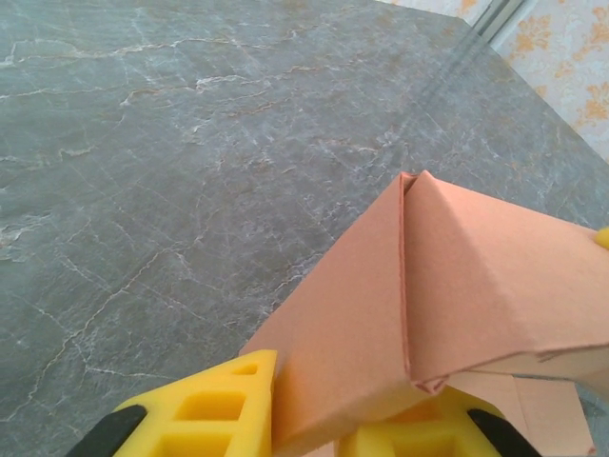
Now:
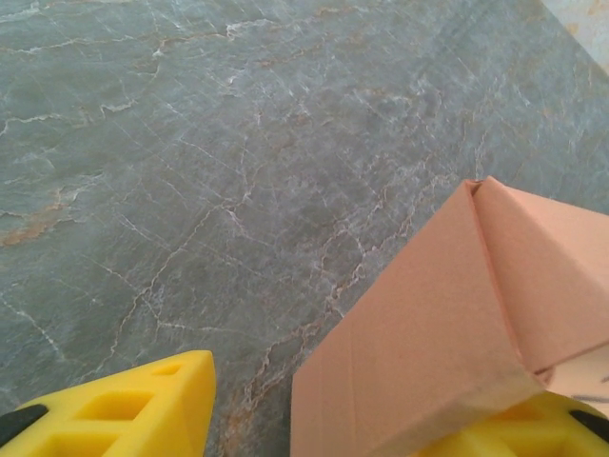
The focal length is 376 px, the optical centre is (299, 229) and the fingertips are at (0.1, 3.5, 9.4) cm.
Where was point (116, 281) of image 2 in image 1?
[47, 322]
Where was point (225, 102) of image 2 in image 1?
[186, 149]
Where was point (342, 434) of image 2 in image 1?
out of view
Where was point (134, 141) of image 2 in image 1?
[88, 184]
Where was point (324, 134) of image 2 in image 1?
[285, 181]
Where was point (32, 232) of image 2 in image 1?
out of view
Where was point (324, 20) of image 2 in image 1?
[294, 77]
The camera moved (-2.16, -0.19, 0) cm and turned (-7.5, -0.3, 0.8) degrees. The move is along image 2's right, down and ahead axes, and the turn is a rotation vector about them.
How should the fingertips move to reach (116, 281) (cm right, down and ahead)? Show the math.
In image 1: (47, 322)
Lens distortion: small
Corrected for the turn = (47, 322) rotated by (7.5, 0.3, -0.8) degrees = (57, 274)
Disparity in x = 57 - 116 = -59 px
Pixels from centre = 57 - 299 = -242 px
Depth = (focal length * move right - pixels from centre * move ahead) / disparity = (376 * (-2.16) - (-242) * 0) / (-59) = (-812.16 - 0) / (-59) = -812.16 / (-59) = 13.8 cm
Right of the camera = (x - centre x) * depth / focal length = (116 - 299) * 13.8 / 376 = -6.7 cm
Down from the camera = (y - centre y) * depth / focal length = (281 - 229) * 13.8 / 376 = 1.9 cm
From the fingertips = (right, down, depth) - fingertips = (-6.7, 1.9, 13.8) - (0.1, 3.5, 9.4) = (-6.8, -1.6, 4.4) cm
Would the fingertips close on that exact spot? no
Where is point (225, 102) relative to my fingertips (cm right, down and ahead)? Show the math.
In image 1: (186, 149)
Lens distortion: small
Corrected for the turn = (186, 149) rotated by (7.5, 0.3, -0.8) degrees = (182, 98)
Disparity in x = 182 - 225 = -43 px
Pixels from centre = 182 - 299 = -117 px
Depth = (focal length * move right - pixels from centre * move ahead) / disparity = (376 * (-2.16) - (-117) * 0) / (-43) = (-812.16 - 0) / (-43) = -812.16 / (-43) = 18.9 cm
Right of the camera = (x - centre x) * depth / focal length = (225 - 299) * 18.9 / 376 = -3.7 cm
Down from the camera = (y - centre y) * depth / focal length = (102 - 229) * 18.9 / 376 = -6.4 cm
From the fingertips = (right, down, depth) - fingertips = (-3.7, -6.4, 18.9) - (0.1, 3.5, 9.4) = (-3.8, -9.9, 9.5) cm
Would the fingertips close on that exact spot? no
